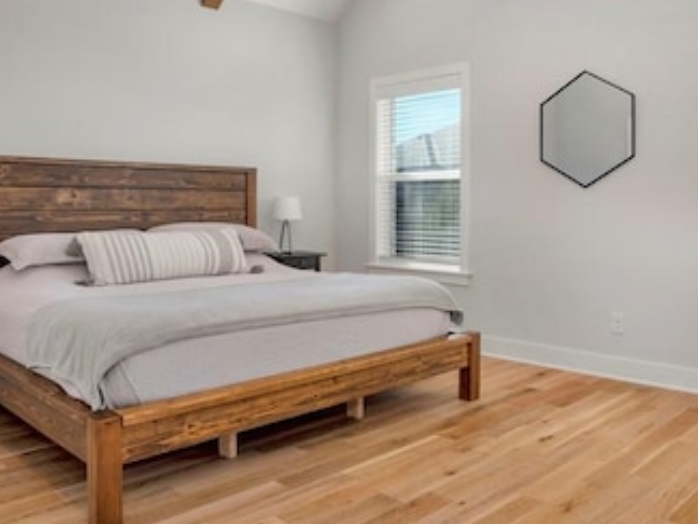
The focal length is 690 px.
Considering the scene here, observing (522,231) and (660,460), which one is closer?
(660,460)

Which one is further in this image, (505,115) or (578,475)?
(505,115)

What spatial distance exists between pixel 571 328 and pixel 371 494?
233cm

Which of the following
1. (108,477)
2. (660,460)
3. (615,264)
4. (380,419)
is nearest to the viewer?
(108,477)

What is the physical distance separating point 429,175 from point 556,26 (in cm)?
147

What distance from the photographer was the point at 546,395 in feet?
12.8

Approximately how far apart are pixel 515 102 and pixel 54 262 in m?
3.08

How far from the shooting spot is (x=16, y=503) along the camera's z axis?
266 cm

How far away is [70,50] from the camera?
178 inches

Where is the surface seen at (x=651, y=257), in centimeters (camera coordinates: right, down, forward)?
(183, -3, 405)

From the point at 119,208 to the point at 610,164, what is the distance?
319cm

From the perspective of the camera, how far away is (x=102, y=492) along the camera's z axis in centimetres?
241

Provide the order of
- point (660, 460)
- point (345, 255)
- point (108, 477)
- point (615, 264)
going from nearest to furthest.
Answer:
point (108, 477)
point (660, 460)
point (615, 264)
point (345, 255)

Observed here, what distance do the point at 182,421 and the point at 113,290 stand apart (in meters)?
1.22

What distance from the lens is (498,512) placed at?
8.08ft

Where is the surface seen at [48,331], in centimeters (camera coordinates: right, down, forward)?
(-120, 27, 290)

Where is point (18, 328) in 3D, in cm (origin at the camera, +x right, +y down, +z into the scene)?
(-145, 29, 320)

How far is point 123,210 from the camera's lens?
15.5 feet

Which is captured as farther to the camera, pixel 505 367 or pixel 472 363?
pixel 505 367

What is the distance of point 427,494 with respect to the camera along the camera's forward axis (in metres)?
2.63

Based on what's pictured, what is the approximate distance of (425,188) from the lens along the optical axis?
5.43m

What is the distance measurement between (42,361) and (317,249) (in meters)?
3.30

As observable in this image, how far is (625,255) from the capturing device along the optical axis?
4.17 m
